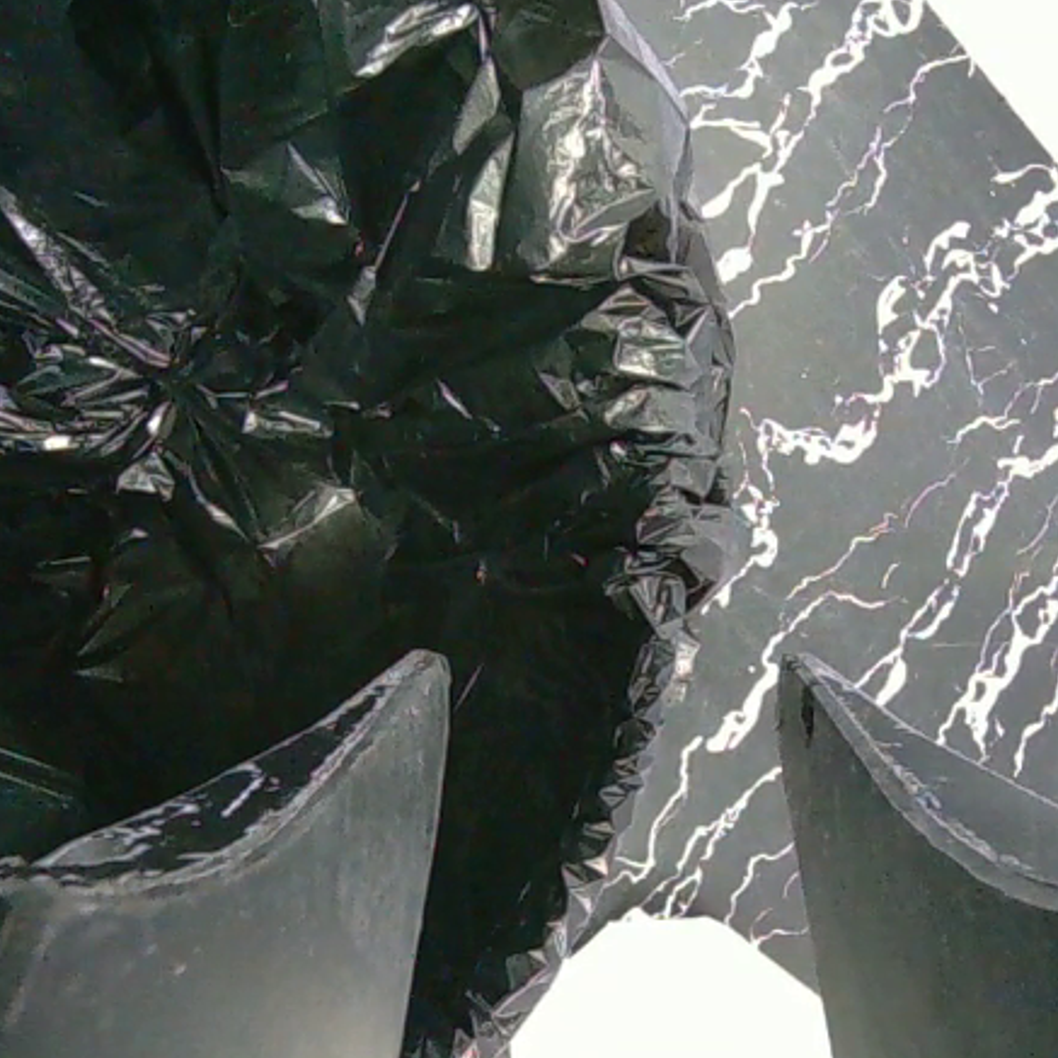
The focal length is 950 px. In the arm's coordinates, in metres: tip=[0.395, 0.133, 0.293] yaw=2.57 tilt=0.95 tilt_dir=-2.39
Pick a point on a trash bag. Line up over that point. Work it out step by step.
Trash bag: at (163, 499)
Spot straight below the gripper: (595, 675)
Gap right in the image ≈ -0.094 m
Gap up in the image ≈ 0.046 m
Image right, in the arm's axes = (cos(yaw), sin(yaw)) = (cos(2.57), sin(2.57)) = (-0.841, 0.541)
Image up, in the arm's axes = (-sin(yaw), cos(yaw)) = (-0.541, -0.841)
Move = gap right × image right + gap up × image up = -0.094 × (-0.841, 0.541) + 0.046 × (-0.541, -0.841) = (0.054, -0.090) m
Target = tip + move = (0.395, 0.133) + (0.054, -0.090) = (0.449, 0.043) m
Length of the move = √(0.054² + (-0.090)²) = 0.105 m
Lined up already (within 0.02 m)? 0.105 ≥ 0.02, so no
